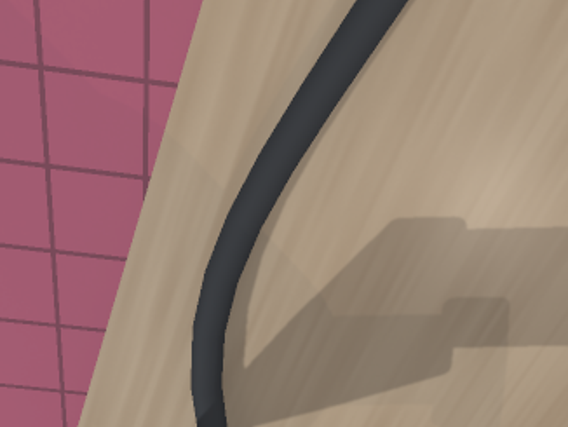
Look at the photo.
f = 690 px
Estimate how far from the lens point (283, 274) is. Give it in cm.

approximately 14.2 cm

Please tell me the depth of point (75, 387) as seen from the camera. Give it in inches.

approximately 6.2 in

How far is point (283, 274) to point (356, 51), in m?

approximately 0.048 m

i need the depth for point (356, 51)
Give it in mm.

approximately 116 mm

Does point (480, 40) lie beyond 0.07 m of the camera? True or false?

true

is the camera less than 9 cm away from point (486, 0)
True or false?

false

